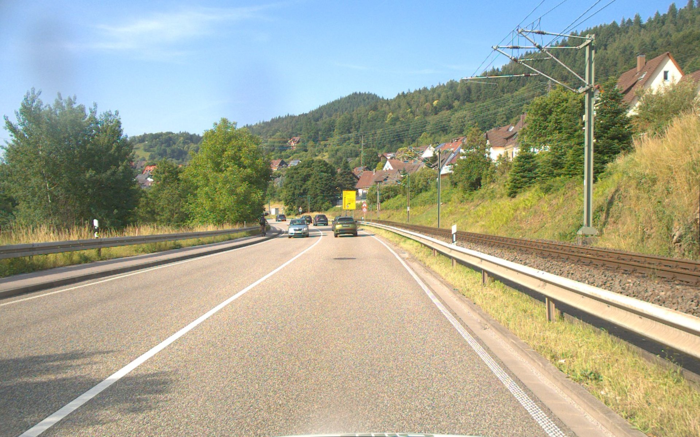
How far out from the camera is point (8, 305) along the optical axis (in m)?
9.61

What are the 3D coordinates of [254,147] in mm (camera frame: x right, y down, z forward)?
(-10223, -6491, 59362)

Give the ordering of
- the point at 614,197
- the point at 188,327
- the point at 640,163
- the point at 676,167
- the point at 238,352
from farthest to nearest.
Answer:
1. the point at 614,197
2. the point at 640,163
3. the point at 676,167
4. the point at 188,327
5. the point at 238,352

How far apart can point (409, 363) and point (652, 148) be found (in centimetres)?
1670

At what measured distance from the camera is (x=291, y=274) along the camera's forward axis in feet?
50.7

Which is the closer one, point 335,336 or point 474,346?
point 474,346

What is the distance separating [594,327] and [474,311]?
2.85 meters

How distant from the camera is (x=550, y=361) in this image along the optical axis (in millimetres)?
6049

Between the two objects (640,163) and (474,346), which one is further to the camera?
(640,163)

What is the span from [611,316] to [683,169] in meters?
13.4

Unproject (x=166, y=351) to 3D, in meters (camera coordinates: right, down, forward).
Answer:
(-2.09, 1.44, 6.51)

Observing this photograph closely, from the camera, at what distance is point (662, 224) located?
57.5 feet

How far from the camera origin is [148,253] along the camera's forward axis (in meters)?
22.3

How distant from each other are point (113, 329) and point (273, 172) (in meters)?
57.8

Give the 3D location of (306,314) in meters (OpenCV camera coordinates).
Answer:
(-0.76, 1.47, 9.12)

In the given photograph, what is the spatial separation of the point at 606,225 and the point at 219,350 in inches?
769

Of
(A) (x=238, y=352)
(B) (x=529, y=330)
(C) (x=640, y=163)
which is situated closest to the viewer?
(A) (x=238, y=352)

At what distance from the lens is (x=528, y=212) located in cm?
4086

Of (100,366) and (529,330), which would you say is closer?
(100,366)

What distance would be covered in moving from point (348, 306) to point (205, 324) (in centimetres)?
265

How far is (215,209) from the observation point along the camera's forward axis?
157 feet

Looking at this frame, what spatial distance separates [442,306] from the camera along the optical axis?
390 inches

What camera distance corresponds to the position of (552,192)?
137 feet
